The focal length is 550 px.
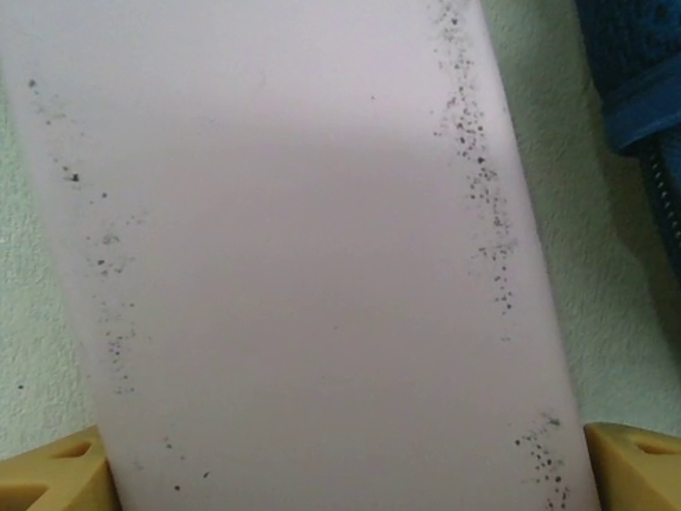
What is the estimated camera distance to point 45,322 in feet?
0.340

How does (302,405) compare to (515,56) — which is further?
(515,56)

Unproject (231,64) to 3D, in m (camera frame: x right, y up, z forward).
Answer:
(-0.015, 0.026, 0.075)

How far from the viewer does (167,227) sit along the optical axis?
0.241 feet

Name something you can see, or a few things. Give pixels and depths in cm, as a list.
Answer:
- pale pink pencil case [297,268]: 7.4 cm

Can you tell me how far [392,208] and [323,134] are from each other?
0.014 metres

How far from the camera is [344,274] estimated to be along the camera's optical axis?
0.074 m

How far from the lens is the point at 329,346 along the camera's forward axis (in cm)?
7.4

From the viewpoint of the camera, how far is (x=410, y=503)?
75 millimetres

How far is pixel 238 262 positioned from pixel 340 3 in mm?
38

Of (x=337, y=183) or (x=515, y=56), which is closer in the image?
(x=337, y=183)

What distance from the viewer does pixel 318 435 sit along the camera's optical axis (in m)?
0.075

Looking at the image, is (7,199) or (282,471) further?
(7,199)

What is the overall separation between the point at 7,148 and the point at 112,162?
4.4 centimetres

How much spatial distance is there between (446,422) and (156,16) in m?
0.068

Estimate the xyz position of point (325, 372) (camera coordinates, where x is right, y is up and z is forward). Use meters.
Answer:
(-0.002, -0.016, 0.074)

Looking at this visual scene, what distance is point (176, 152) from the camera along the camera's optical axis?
73mm

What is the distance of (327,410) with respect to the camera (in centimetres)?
7.4
